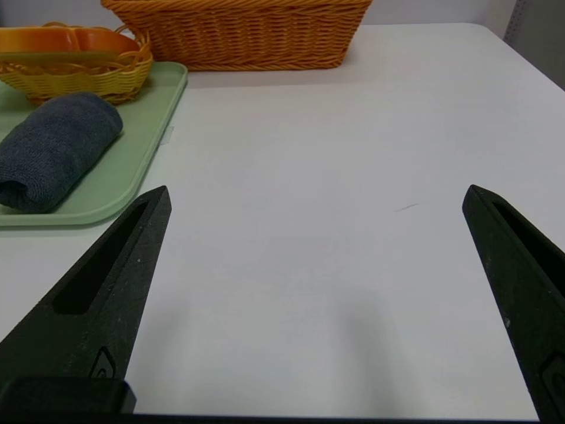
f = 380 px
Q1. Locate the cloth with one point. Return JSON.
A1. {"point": [49, 151]}

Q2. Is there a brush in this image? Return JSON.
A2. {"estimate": false}

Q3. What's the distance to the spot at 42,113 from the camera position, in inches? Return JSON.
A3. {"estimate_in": 11.2}

